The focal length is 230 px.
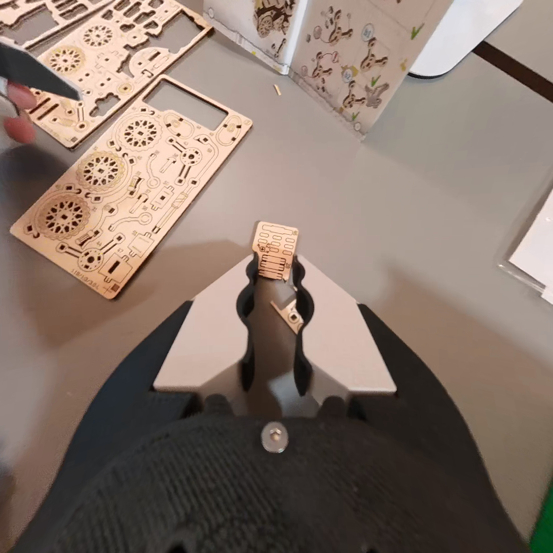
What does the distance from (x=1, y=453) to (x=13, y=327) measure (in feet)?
0.23

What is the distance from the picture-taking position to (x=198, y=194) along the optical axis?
0.551 ft

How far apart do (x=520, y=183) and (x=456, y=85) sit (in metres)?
0.10

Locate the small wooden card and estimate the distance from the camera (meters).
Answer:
(275, 250), 0.156 meters

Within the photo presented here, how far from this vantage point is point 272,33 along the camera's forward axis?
178 mm

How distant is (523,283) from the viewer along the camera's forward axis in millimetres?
154

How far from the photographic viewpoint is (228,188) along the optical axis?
6.67 inches

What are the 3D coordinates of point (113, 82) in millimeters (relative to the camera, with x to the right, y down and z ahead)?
(-133, -158, 189)

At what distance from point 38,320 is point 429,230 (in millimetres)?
264

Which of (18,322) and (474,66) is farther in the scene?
(474,66)

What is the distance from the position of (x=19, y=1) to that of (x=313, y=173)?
312mm

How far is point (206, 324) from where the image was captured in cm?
8.3

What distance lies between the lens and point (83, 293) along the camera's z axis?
0.490ft

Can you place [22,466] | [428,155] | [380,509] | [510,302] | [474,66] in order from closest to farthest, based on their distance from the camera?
1. [380,509]
2. [22,466]
3. [510,302]
4. [428,155]
5. [474,66]

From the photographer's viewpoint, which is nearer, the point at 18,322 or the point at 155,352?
the point at 155,352

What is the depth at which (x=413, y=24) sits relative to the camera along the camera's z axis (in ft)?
0.43

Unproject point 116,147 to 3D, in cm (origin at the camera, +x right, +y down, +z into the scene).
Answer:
(-12.0, -9.7, 17.4)

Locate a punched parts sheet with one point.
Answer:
(131, 191)

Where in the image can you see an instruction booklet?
[344,56]

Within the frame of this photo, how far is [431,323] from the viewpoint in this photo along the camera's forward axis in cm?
14.7
